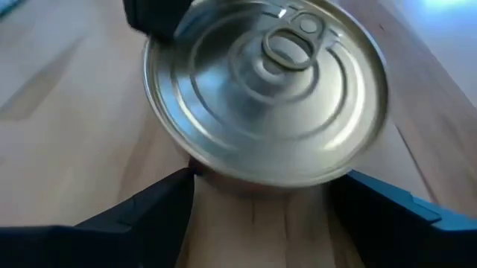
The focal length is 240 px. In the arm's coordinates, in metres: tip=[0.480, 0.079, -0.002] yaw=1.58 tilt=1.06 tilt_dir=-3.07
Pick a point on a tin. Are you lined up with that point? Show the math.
Tin: at (269, 88)
Going straight down, the gripper lands at: (267, 176)
Gap right in the picture ≈ 0.003 m
Gap up in the picture ≈ 0.008 m
Picture right, in the arm's axes = (cos(yaw), sin(yaw)) = (cos(1.58), sin(1.58)) = (-0.009, 1.000)
Picture up, in the arm's axes = (-sin(yaw), cos(yaw)) = (-1.000, -0.009)
Move = gap right × picture right + gap up × picture up = 0.003 × (-0.009, 1.000) + 0.008 × (-1.000, -0.009) = (-0.008, 0.003) m
Target = tip + move = (0.480, 0.079) + (-0.008, 0.003) = (0.472, 0.082) m
Distance to move = √((-0.008)² + 0.003²) = 0.009 m
Lined up (within 0.02 m)? 0.009 < 0.02, so yes
